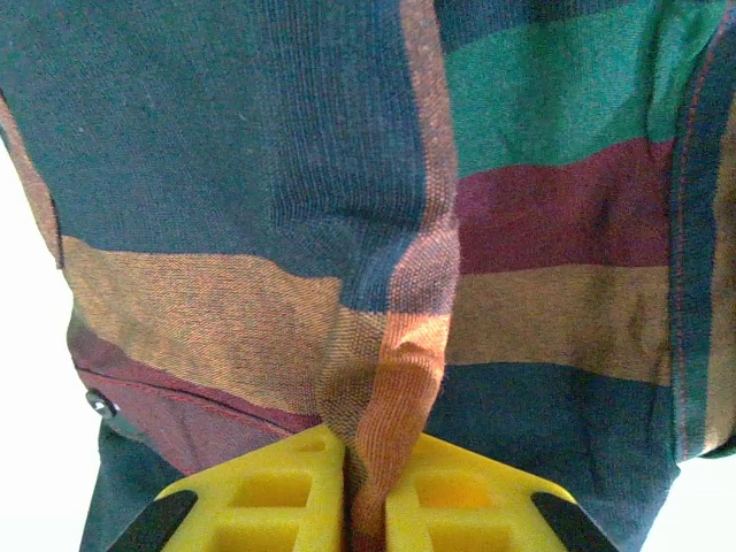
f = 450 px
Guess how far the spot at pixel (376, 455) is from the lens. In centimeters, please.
About 6.9 centimeters from the camera.

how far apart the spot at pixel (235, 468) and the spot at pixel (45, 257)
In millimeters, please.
Estimated: 224 millimeters.

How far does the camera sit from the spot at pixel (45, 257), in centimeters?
Maybe 23.6 centimeters.

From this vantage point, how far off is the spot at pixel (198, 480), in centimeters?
Somewhere near 6.7 centimeters.

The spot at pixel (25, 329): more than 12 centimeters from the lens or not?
yes

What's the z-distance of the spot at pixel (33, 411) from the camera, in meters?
About 0.289 meters.

